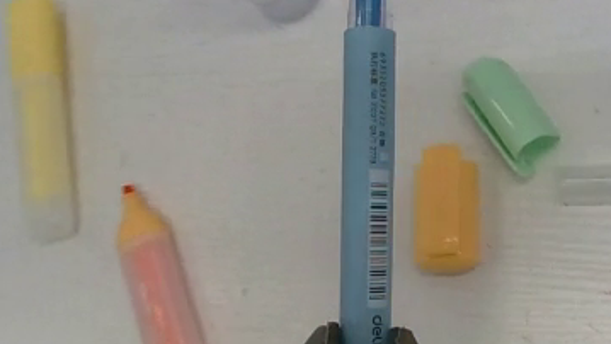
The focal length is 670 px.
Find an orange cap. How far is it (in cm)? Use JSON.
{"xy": [446, 208], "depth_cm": 24.1}
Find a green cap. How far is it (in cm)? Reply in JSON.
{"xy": [509, 114], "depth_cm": 23.9}
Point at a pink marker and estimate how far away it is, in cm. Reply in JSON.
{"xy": [167, 305], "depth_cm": 27.1}
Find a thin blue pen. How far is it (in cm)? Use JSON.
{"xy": [365, 133], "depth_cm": 13.7}
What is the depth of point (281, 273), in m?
0.272
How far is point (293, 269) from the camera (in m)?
0.271
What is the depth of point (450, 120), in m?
0.263
